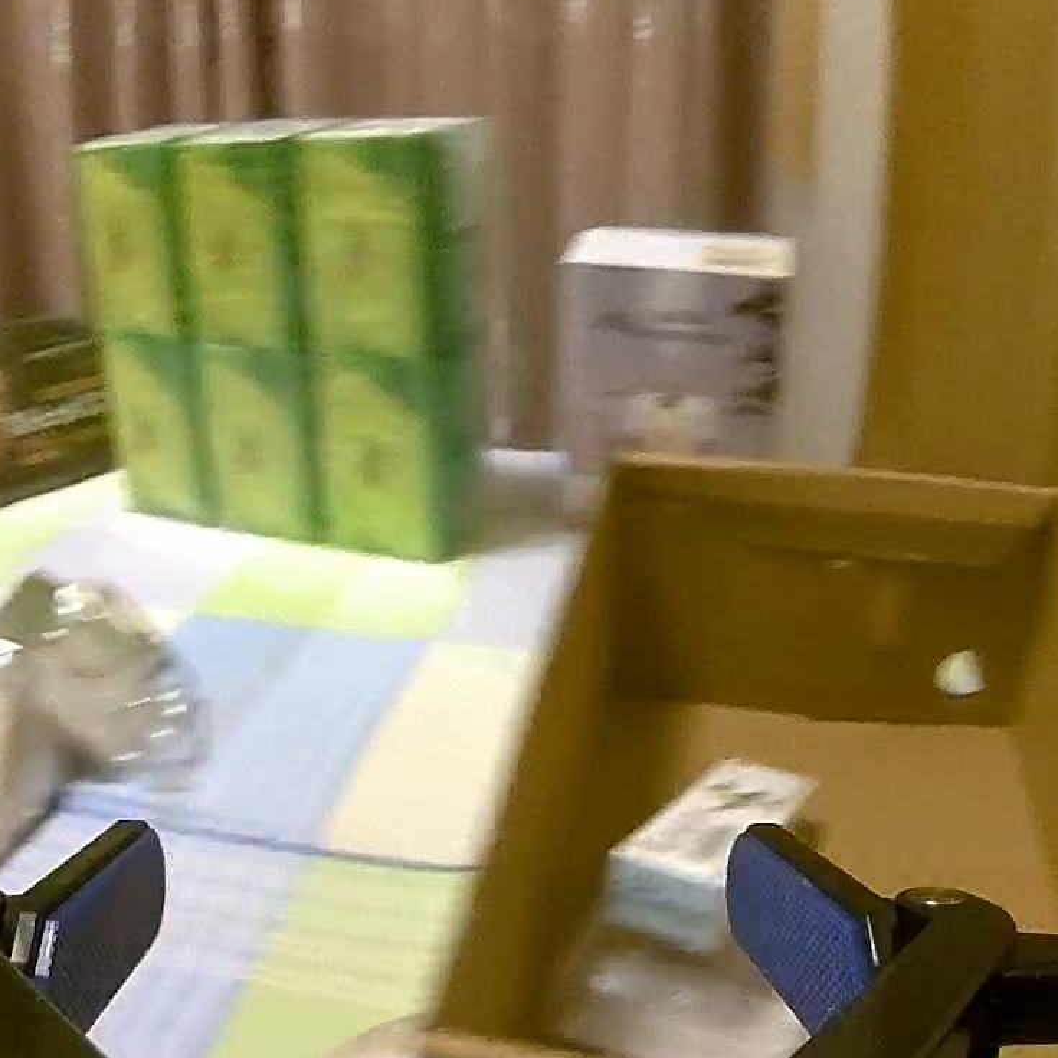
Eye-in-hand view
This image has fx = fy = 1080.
Prompt: The green-and-white box at (x=389, y=193) or the cardboard box at (x=749, y=608), farther from camera?
Response: the green-and-white box

Prompt: What's the green-and-white box at (x=389, y=193)'s width? A rough figure will do. Say it as you would aloud.
Response: ninety-nine millimetres

